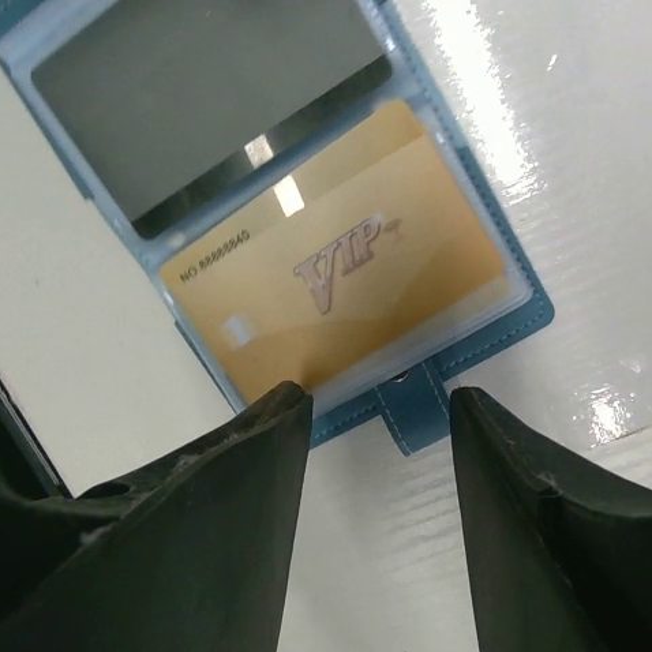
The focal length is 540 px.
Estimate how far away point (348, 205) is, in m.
0.14
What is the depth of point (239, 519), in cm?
7.8
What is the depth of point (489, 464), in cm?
9.3
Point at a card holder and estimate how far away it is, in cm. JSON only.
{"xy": [274, 156], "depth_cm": 14.7}
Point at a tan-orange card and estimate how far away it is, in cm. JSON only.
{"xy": [368, 246], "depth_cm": 14.3}
